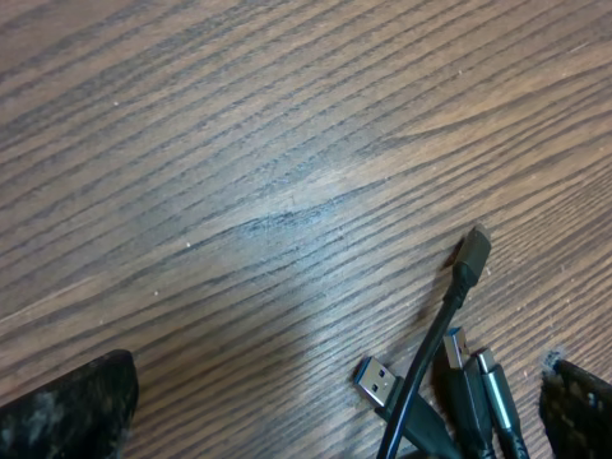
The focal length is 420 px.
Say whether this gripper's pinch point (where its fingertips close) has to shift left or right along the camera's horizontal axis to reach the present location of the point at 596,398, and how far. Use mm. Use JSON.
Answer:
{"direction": "right", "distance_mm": 45}

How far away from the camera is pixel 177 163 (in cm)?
15.7

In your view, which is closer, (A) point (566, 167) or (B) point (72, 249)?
(B) point (72, 249)

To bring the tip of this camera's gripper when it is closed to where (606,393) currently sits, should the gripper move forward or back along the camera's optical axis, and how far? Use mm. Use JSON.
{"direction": "back", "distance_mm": 25}

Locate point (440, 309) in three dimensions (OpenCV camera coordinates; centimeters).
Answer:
(5.0, 3.0, 15.0)

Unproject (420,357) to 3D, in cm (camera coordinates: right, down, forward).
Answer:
(4.0, 4.5, 14.2)

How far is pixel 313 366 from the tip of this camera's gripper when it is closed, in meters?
0.056

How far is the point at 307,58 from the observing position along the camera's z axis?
0.562ft

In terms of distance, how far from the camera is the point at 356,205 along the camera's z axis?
162mm

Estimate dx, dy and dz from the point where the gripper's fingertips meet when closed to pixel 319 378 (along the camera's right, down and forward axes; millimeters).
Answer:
(-3, 19, 53)

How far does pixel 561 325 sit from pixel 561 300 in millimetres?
11

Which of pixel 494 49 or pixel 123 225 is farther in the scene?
pixel 494 49

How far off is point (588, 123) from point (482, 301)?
103mm

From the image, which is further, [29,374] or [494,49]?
[494,49]

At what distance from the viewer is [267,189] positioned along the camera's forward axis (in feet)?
0.521

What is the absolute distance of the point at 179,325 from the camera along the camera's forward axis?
147 mm

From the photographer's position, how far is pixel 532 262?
0.165 metres

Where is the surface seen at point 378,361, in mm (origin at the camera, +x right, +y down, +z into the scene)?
(27, 48, 150)

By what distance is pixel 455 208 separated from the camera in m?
0.166

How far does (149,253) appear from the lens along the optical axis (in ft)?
0.493

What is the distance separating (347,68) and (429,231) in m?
0.076

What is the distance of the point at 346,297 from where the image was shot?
0.154 meters

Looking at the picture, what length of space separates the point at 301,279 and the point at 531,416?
105mm

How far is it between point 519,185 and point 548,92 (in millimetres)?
51

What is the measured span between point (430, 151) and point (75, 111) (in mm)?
135
